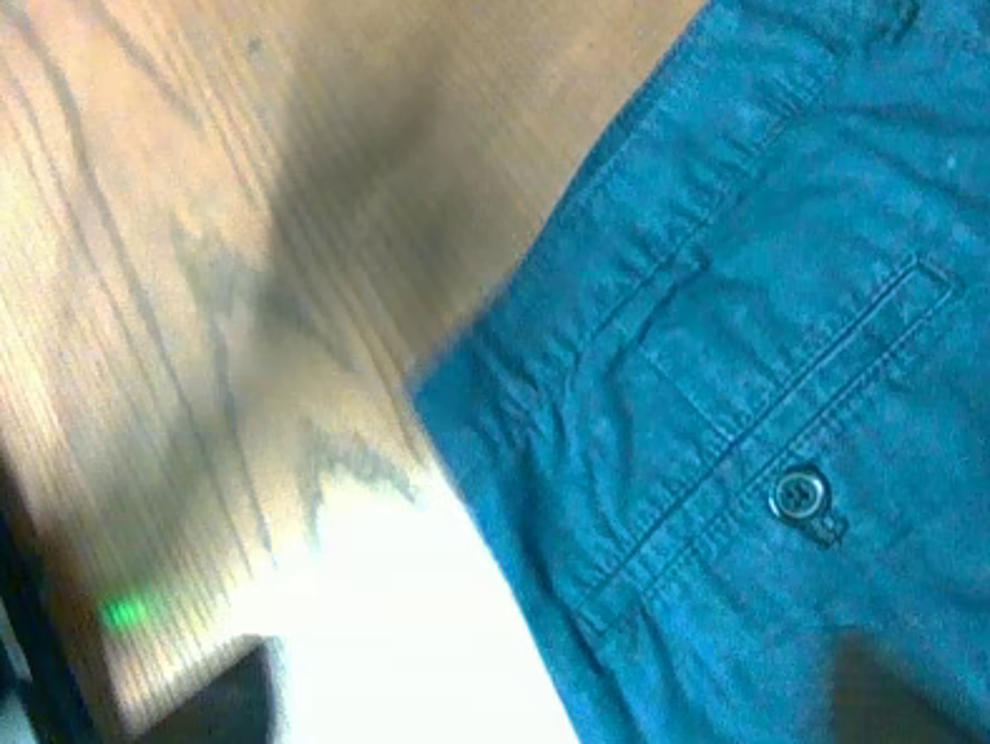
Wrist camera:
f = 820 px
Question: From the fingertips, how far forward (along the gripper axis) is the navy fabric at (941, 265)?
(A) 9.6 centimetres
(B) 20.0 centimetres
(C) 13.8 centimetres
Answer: (C) 13.8 centimetres

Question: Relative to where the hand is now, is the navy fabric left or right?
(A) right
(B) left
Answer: (A) right

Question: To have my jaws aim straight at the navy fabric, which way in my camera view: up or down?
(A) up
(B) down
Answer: (A) up

